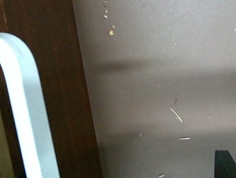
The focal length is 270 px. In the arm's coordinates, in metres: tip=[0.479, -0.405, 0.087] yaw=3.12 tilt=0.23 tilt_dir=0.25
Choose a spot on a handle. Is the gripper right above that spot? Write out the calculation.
Handle: pixel (18, 108)
Going straight down, the gripper lands at: (164, 106)
Gap right in the image ~ -0.034 m
Gap up in the image ~ 0.048 m
Image right, in the arm's axes = (cos(yaw), sin(yaw)) = (cos(3.12), sin(3.12)) = (-1.000, 0.022)
Image up, in the arm's axes = (-sin(yaw), cos(yaw)) = (-0.022, -1.000)
Move = gap right * image right + gap up * image up = -0.034 * (-1.000, 0.022) + 0.048 * (-0.022, -1.000) = (0.033, -0.049) m
Target = tip + move = (0.479, -0.405) + (0.033, -0.049) = (0.512, -0.454) m
Length of the move = sqrt(0.033**2 + (-0.049)**2) = 0.059 m
Lined up (within 0.02 m)? 0.059 >= 0.02, so no
